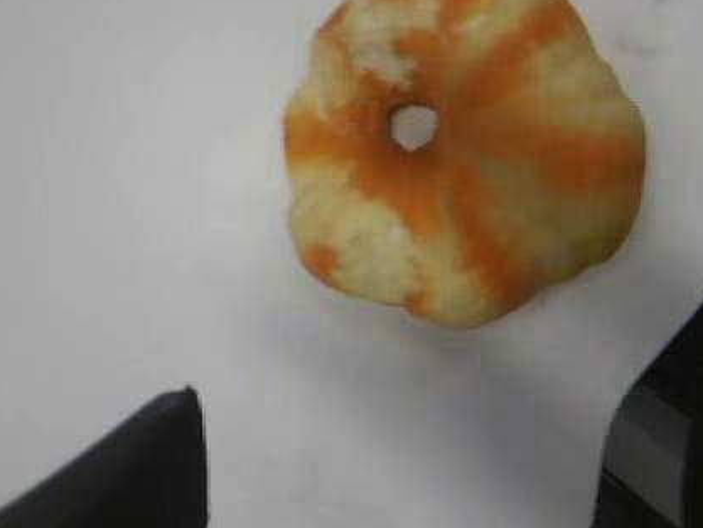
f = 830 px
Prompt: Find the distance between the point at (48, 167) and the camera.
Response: about 9.5 in

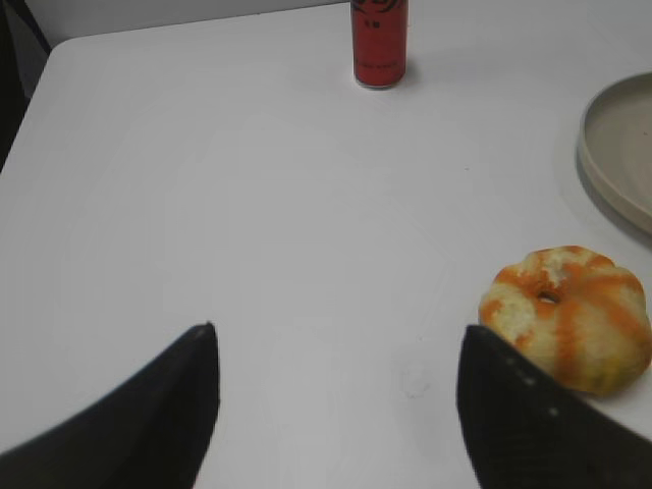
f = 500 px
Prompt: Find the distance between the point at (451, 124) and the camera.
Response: about 18.5 in

